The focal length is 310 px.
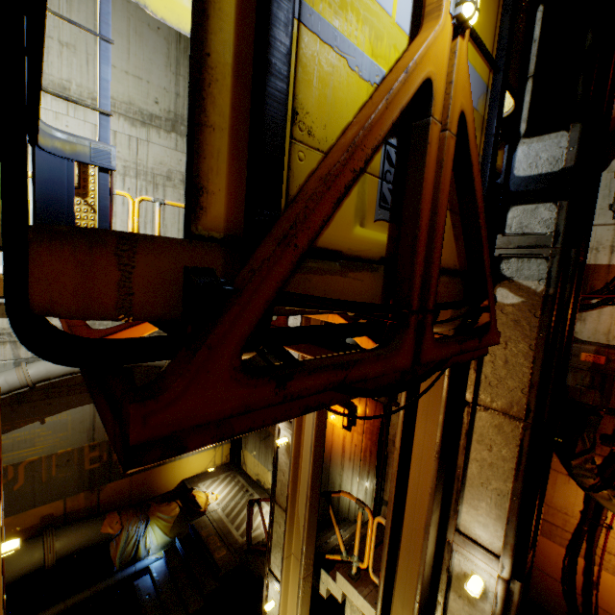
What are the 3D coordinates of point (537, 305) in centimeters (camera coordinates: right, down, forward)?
(199, -2, 266)

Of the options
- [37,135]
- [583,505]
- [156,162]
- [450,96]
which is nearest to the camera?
[450,96]

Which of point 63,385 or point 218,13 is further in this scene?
point 63,385

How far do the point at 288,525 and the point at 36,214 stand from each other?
17.4 feet

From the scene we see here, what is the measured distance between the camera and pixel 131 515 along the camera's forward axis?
8.77 m

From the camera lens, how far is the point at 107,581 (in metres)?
7.99

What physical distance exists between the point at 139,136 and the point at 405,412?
9.73 meters

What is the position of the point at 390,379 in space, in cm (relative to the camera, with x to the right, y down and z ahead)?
(40, 34, 148)

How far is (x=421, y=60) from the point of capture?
3.97 feet

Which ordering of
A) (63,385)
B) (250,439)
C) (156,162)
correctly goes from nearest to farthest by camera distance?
(63,385), (156,162), (250,439)

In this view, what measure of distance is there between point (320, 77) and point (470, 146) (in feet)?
3.08

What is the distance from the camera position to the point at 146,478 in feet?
32.6

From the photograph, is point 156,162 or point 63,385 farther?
point 156,162

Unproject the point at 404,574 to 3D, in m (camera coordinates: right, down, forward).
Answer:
(1.13, 3.11, 3.59)

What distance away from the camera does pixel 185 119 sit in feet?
30.5

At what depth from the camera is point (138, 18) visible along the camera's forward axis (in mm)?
8188

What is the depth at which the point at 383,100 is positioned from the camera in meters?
1.09

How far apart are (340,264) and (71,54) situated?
10.3 metres

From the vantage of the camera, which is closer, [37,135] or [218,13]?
[218,13]

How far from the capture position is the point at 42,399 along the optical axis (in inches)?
311

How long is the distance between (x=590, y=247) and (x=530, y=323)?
2.76 m

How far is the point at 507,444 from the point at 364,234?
269cm

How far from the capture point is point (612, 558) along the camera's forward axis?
4191 millimetres
